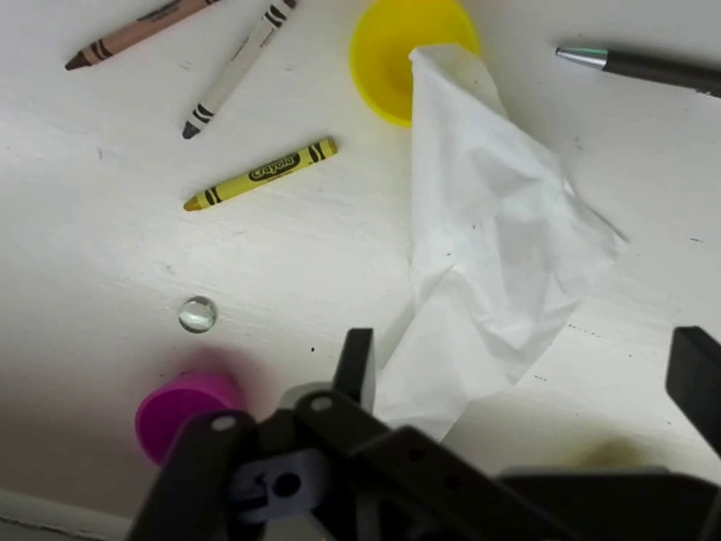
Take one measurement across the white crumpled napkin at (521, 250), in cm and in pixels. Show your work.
True span ~ 11.9 cm
Edge pixels: (411, 239), (614, 260)
Span in pixels = sqrt((614 - 411)**2 + (260 - 239)**2) = 204 px
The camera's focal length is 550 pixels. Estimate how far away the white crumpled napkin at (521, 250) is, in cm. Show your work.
Distance from the camera = focal length * true span / span in pixels = 550 * 11.9 / 204 = 32.1 cm
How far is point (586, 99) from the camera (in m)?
0.291
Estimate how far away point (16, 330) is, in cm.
32.1
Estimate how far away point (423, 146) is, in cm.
28.0
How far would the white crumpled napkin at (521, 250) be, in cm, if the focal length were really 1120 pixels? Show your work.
Distance from the camera = focal length * true span / span in pixels = 1120 * 11.9 / 204 = 65.3 cm
